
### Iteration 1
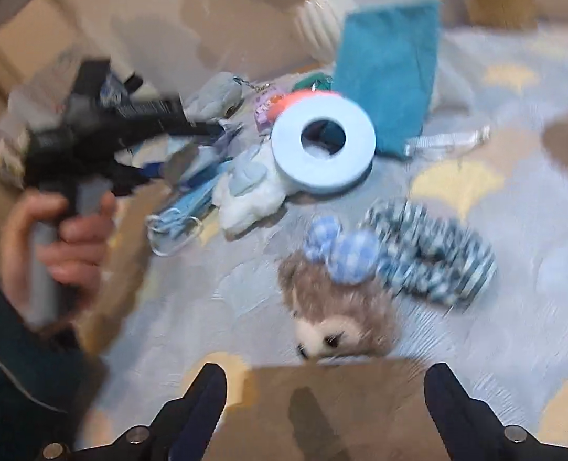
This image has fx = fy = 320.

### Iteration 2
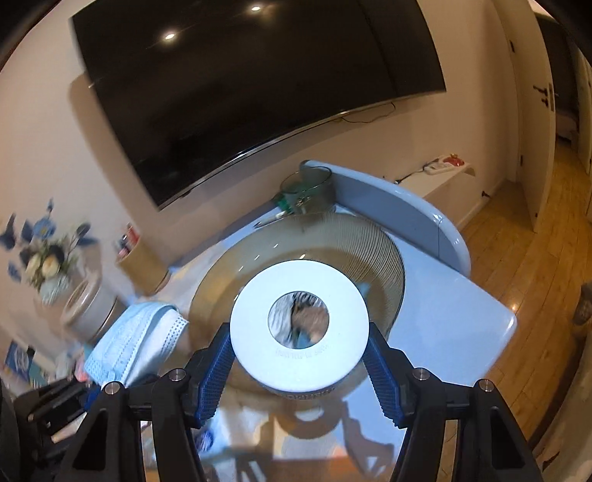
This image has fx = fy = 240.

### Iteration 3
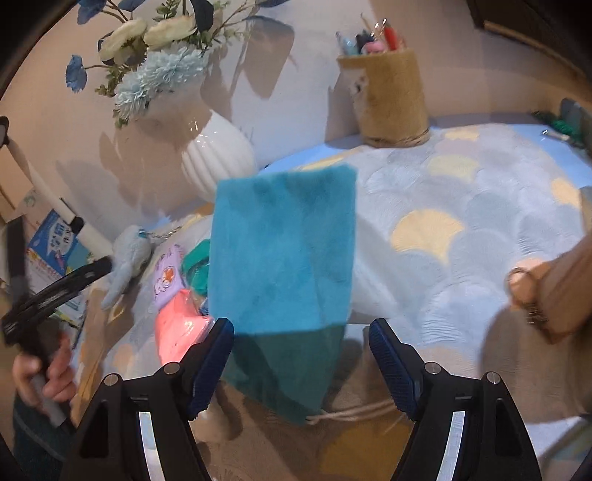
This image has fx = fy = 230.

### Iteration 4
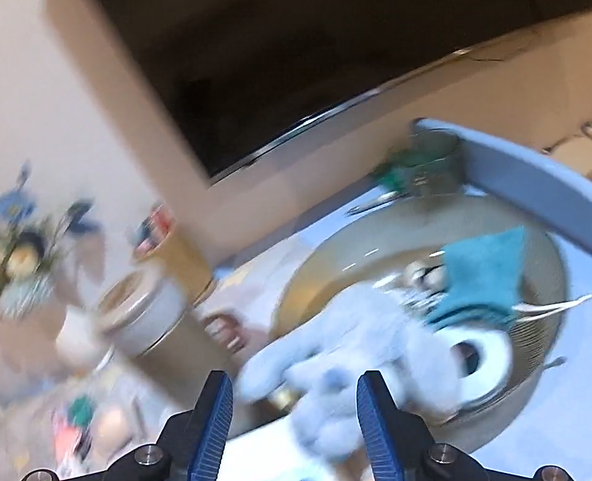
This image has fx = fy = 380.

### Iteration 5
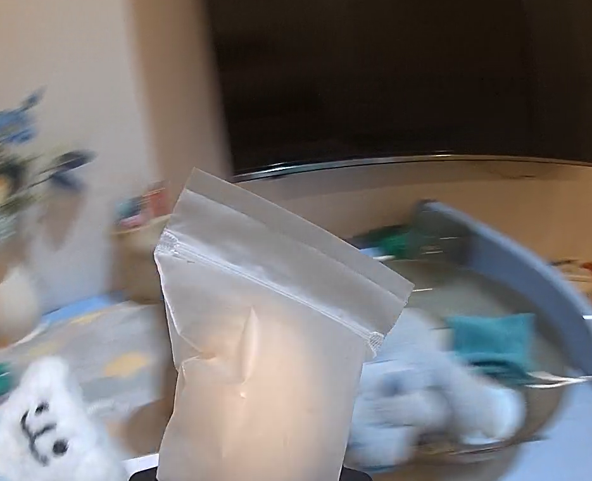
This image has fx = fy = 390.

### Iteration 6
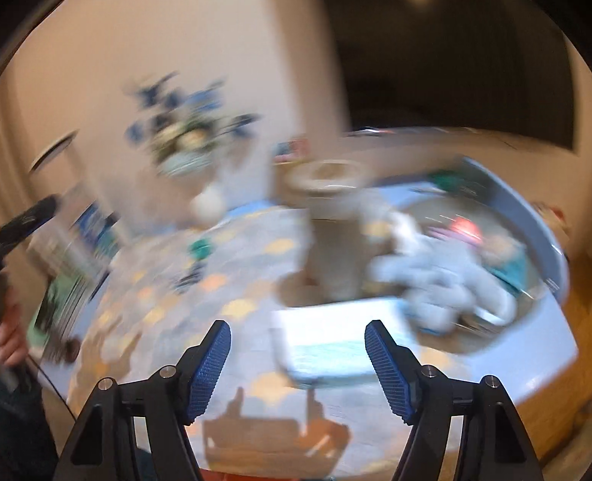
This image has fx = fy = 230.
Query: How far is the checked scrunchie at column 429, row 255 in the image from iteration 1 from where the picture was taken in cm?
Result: About 14.0 centimetres
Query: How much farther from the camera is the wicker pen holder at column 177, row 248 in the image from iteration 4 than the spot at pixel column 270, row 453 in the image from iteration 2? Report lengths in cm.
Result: 38.5 centimetres
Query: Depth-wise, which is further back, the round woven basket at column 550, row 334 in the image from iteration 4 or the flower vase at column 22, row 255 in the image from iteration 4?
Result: The flower vase
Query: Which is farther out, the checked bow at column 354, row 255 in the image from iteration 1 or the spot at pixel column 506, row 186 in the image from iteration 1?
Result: The spot at pixel column 506, row 186 in the image from iteration 1
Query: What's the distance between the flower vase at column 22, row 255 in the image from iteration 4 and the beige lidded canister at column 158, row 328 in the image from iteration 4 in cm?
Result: About 40.4 centimetres
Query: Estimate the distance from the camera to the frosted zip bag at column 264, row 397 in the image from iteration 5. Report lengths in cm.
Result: About 8.2 centimetres
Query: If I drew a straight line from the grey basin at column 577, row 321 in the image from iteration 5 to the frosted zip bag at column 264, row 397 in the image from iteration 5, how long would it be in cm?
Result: About 44.7 centimetres
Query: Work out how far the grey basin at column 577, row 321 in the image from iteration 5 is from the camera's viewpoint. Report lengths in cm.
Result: About 36.7 centimetres
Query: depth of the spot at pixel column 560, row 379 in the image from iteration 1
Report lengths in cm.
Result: About 8.3 centimetres
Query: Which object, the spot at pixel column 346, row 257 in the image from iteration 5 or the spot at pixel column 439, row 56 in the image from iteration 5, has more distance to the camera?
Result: The spot at pixel column 439, row 56 in the image from iteration 5
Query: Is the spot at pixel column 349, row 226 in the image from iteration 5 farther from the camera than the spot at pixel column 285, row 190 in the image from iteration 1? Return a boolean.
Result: True
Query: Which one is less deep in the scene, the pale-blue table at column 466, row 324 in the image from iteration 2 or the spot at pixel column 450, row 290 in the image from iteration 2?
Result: The pale-blue table at column 466, row 324 in the image from iteration 2
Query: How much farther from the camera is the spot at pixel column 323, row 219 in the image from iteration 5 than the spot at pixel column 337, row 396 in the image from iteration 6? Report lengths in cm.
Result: 44.8 centimetres
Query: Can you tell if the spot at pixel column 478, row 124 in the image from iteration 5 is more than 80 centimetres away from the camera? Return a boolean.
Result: False
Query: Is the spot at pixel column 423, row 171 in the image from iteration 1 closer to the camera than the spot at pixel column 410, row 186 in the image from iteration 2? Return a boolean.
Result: True
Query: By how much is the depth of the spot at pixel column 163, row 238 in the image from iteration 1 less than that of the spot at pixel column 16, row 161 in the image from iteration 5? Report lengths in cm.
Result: 11.3 centimetres
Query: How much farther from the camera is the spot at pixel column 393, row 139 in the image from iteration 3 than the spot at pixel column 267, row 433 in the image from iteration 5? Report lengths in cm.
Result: 13.6 centimetres
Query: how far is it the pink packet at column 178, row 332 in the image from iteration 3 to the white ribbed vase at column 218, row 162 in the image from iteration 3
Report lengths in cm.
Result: About 18.1 centimetres
